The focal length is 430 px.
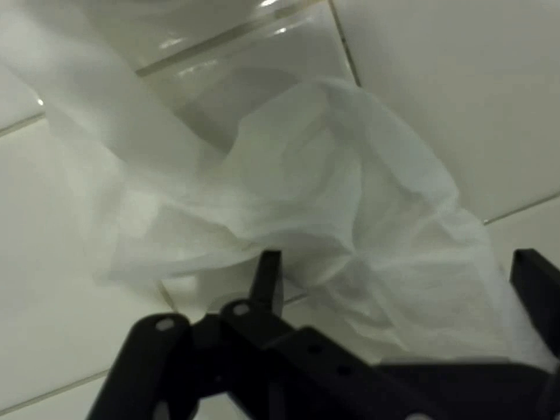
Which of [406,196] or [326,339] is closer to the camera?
[326,339]

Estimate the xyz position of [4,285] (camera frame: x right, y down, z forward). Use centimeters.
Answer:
(-12.0, 3.3, 20.0)

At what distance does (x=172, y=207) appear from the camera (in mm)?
171

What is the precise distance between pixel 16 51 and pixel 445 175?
16.1 centimetres

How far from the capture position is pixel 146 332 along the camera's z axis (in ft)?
0.352

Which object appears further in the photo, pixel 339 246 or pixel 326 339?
pixel 339 246

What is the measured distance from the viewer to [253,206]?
166 mm

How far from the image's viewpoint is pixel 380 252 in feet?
0.553

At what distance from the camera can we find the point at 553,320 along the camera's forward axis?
0.410ft

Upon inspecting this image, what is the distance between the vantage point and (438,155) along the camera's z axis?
0.576ft

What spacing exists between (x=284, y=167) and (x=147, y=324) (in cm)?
7.9

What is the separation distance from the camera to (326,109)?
6.49 inches

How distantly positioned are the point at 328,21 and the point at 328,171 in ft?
0.184

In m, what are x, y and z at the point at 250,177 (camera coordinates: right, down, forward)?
(-0.011, -0.012, 0.165)

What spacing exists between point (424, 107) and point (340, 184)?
0.047 m

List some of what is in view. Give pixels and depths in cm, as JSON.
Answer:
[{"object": "crumpled white sheet", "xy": [409, 244], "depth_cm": 16.7}]

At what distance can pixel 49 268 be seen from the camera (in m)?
0.197
